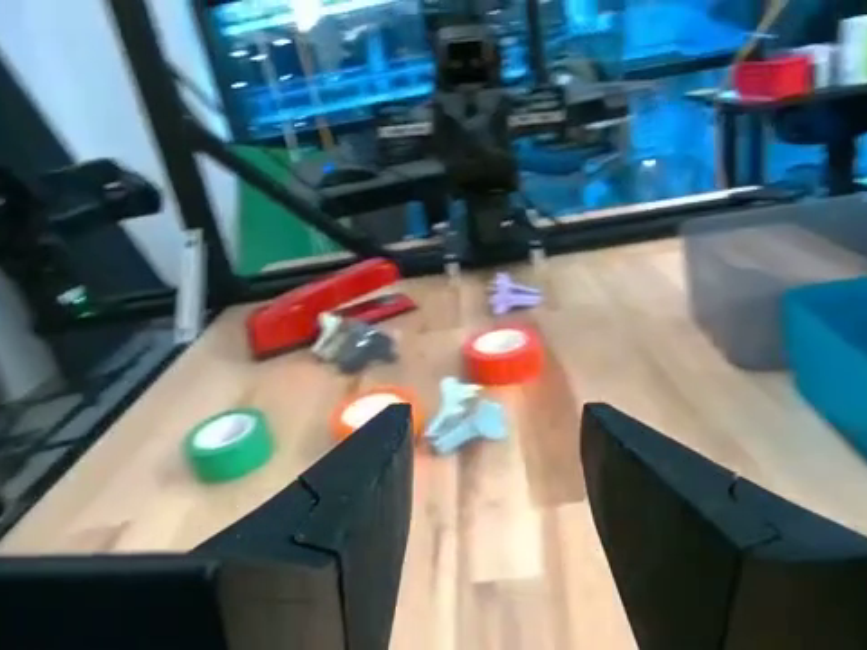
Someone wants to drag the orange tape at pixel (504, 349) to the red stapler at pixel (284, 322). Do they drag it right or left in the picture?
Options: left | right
left
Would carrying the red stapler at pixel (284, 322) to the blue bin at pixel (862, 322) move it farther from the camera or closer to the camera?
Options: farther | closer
closer
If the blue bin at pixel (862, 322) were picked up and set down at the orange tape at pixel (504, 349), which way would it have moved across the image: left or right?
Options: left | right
left
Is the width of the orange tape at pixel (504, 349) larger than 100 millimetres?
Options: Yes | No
No
